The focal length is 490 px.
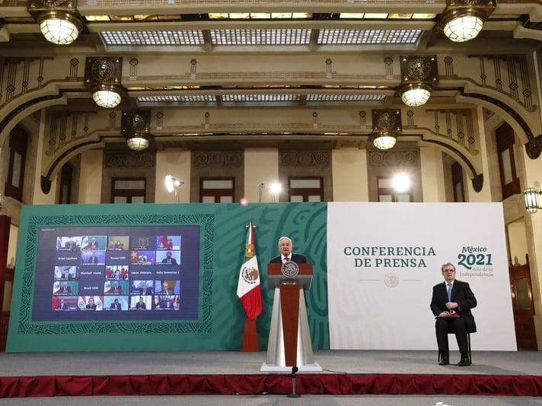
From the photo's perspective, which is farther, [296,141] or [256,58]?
[296,141]

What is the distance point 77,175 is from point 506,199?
10.9 metres

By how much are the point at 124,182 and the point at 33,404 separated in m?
10.0

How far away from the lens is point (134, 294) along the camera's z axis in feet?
27.2

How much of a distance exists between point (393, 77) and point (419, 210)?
267cm

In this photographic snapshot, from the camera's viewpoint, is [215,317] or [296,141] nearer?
[215,317]

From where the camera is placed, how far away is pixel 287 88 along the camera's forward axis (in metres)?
9.70

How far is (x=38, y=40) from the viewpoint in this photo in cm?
894

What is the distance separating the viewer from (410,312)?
8.08m

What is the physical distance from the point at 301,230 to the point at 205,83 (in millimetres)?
3411

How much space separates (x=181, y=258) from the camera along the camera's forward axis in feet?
27.7

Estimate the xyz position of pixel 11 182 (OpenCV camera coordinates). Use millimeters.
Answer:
(-5544, -431, 10442)

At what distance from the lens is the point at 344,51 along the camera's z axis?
9192mm

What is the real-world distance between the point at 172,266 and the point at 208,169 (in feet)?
17.6

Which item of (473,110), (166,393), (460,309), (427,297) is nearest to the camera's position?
(166,393)

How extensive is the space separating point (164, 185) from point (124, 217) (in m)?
4.73

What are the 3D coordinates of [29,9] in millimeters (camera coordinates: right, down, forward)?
(-3478, -2788, 7043)

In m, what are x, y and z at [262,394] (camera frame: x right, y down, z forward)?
(-0.08, 1.71, 4.34)

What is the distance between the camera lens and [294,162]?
13526mm

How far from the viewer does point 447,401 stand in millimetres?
3979

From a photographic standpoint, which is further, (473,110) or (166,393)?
(473,110)

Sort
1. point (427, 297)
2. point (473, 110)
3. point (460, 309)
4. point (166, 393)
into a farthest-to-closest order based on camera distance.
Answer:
point (473, 110) > point (427, 297) > point (460, 309) > point (166, 393)

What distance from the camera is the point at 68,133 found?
1187 cm
